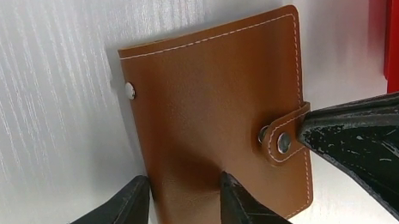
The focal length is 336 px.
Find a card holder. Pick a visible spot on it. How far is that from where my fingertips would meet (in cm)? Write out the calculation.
Where the fingertips would meet: pixel (182, 182), depth ≈ 14.9 cm
Card holder: pixel (219, 97), depth ≈ 13.7 cm
Forward = object depth - fingertip depth = 13.7 - 14.9 = -1.2 cm
Right of the fingertips ≈ 1.5 cm
Down from the fingertips ≈ -3.6 cm
Total distance = √(forward² + right² + down²) = √((-1.2)² + 1.5² + (-3.6)²) = 4.1 cm
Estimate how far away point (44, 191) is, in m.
0.14
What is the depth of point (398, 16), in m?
0.15
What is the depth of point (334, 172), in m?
0.20
